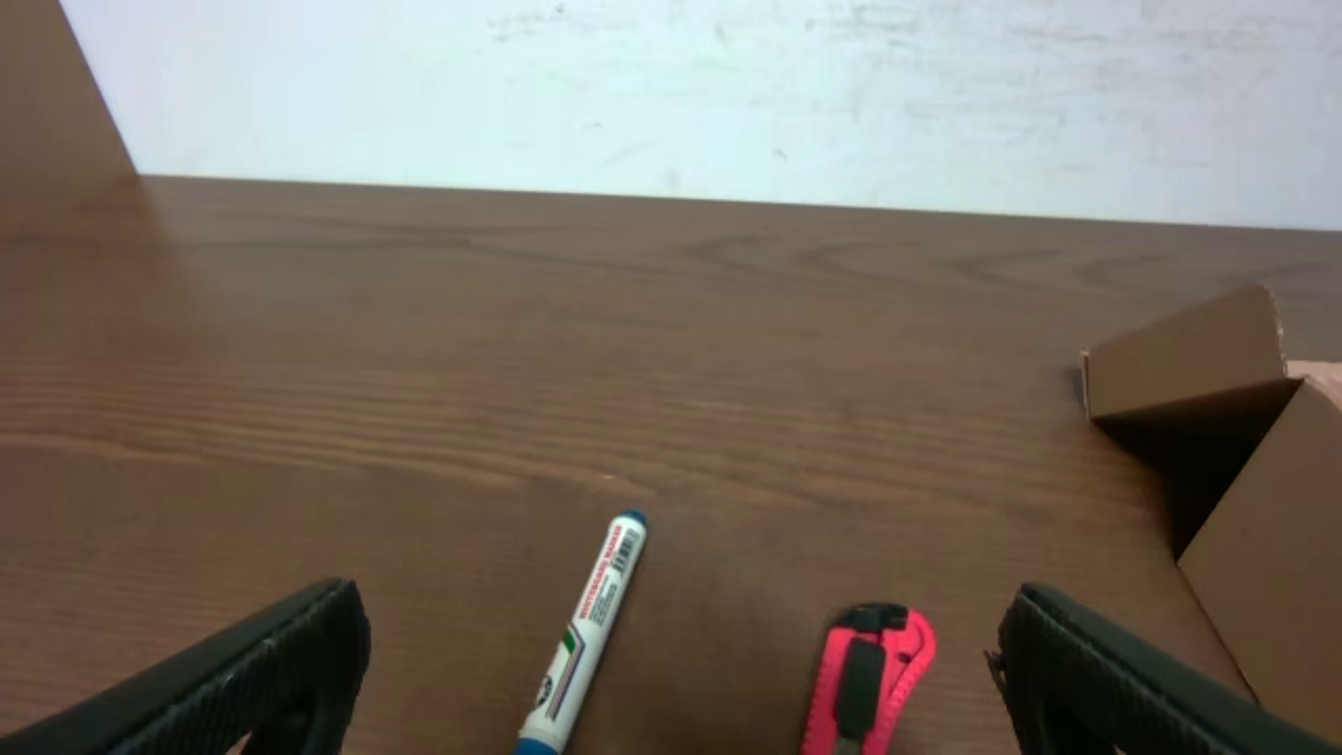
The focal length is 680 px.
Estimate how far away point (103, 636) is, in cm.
25.3
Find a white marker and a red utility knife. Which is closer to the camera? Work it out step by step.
White marker: at (548, 726), depth: about 21.5 cm
Red utility knife: at (877, 653), depth: about 23.8 cm
Compare the depths: 21.5 < 23.8
Closer: white marker
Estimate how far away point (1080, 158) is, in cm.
53.3
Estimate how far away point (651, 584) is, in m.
0.276
